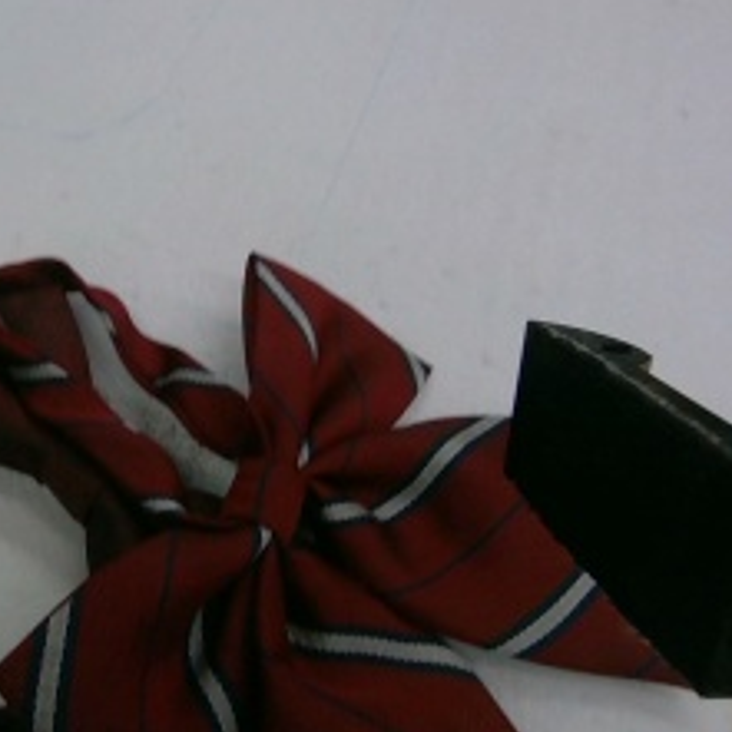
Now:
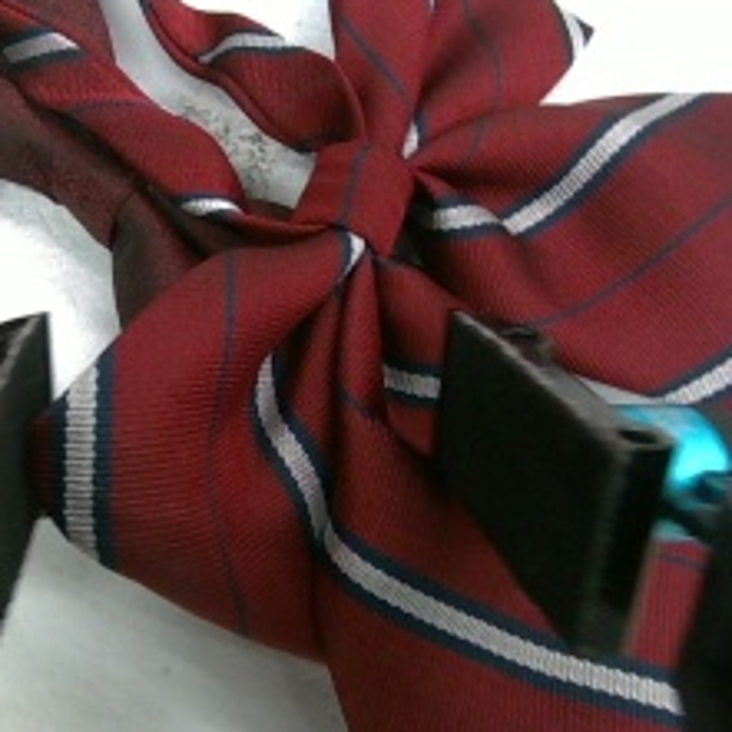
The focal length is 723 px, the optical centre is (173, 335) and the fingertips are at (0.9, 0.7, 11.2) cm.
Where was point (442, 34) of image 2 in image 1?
[323, 378]
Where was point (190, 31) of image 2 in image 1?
[147, 359]
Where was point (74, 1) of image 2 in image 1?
[63, 333]
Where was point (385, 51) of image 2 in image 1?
[283, 391]
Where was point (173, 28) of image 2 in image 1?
[135, 356]
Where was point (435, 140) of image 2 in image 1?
[321, 455]
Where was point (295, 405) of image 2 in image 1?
[220, 657]
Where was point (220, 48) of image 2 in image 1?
[169, 377]
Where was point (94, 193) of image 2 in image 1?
[75, 486]
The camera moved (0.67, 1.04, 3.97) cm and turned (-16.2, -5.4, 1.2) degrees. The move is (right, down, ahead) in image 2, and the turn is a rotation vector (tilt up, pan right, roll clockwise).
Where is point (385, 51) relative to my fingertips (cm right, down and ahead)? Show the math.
Match in image 1: (283, 391)
Lens distortion: small
Without the rotation = (283, 391) rotated by (16.2, 5.4, -1.2) degrees = (356, 180)
Shift in y = 180 − 51 = 129 px
Pixels from centre = 180 − 335 = -155 px
Depth = (focal length × move down − pixels from centre × move ahead) ÷ shift = (723 × 1.04 − (-155) × 3.97) ÷ 129 = (751.92 − (-615.35)) ÷ 129 = 1367.27 ÷ 129 = 10.6 cm
Right of the camera = (x − centre x) × depth ÷ focal length = (385 − 173) × 10.6 ÷ 723 = 3.1 cm
Down from the camera = (y − centre y) × depth ÷ focal length = (51 − 335) × 10.6 ÷ 723 = -4.2 cm
Offset = (right, down, depth) − fingertips = (3.1, -4.2, 10.6) − (0.9, 0.7, 11.2) = (2.2, -4.9, -0.6) cm
Would closing now pinch that exact spot? no
